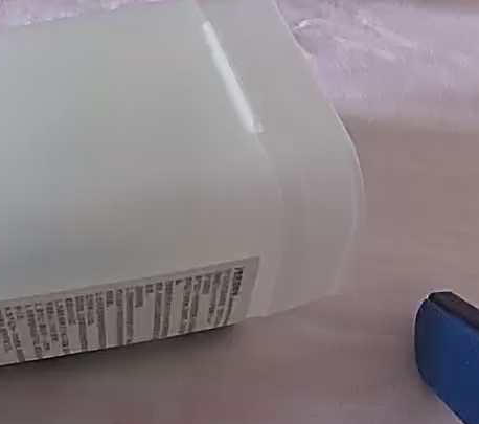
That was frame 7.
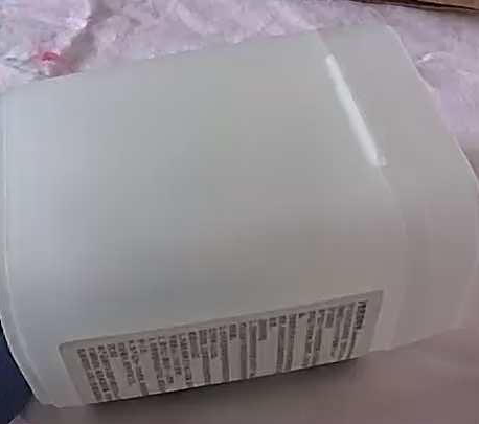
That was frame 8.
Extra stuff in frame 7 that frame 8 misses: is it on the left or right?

Right

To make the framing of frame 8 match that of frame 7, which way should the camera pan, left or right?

Right

